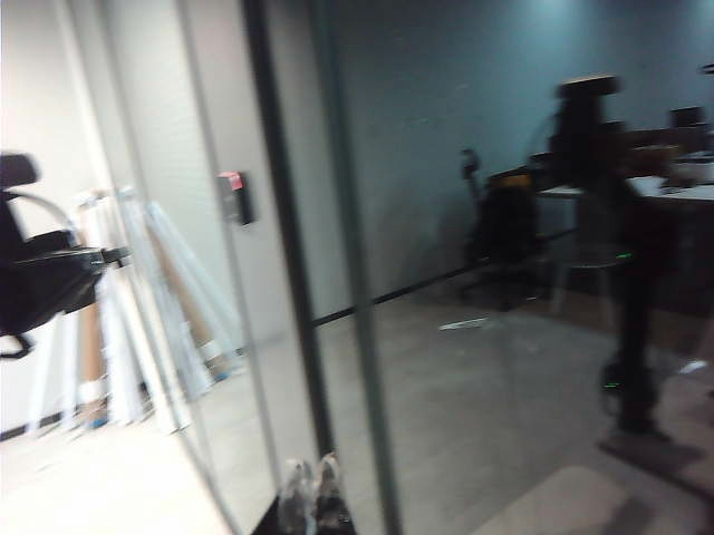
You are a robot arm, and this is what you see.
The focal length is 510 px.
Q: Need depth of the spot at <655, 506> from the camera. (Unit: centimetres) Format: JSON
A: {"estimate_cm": 91.1}
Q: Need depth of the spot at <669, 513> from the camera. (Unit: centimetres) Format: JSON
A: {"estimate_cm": 89.0}
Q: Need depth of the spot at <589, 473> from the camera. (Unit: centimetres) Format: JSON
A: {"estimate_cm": 102.0}
